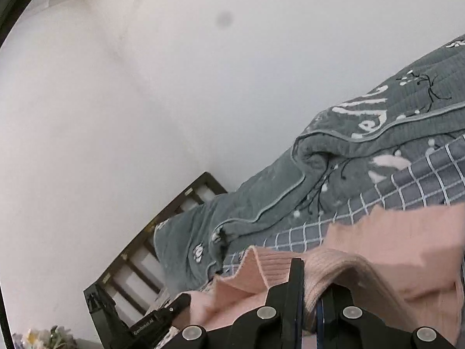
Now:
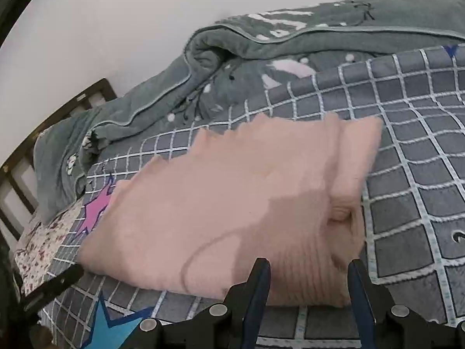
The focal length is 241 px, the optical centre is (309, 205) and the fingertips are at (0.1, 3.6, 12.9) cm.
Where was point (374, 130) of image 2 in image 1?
[464, 213]
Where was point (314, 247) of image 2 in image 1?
[430, 312]
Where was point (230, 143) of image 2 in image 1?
[359, 234]
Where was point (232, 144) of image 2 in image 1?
[360, 234]
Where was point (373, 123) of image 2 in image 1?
[462, 207]
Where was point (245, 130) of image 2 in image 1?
[368, 222]
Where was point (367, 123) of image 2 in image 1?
[458, 209]
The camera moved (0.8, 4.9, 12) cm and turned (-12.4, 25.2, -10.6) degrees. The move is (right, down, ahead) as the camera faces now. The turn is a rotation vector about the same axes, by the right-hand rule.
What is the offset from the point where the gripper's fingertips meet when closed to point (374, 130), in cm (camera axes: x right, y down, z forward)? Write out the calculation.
Same point in image 1: (464, 213)
Lens distortion: too large to triangulate
Depth by eye ≈ 23.0 cm
Right of the camera ≈ 6.6 cm
Down from the camera ≈ -7.6 cm
From the fingertips = (right, down, depth) - fingertips = (6.6, -7.6, 23.0) - (0.1, 3.6, 12.9) = (6.5, -11.2, 10.1) cm
Between the fingers? no
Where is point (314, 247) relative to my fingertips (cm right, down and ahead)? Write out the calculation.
Same point in image 1: (430, 312)
Lens distortion: too large to triangulate
Depth by eye ≈ 12.8 cm
Right of the camera = (x - centre x) × depth / focal length = (314 - 309) × 12.8 / 241 = 0.3 cm
Down from the camera = (y - centre y) × depth / focal length = (247 - 205) × 12.8 / 241 = 2.2 cm
From the fingertips = (right, down, depth) - fingertips = (0.3, 2.2, 12.8) - (0.1, 3.6, 12.9) = (0.2, -1.4, -0.1) cm
Between the fingers? maybe
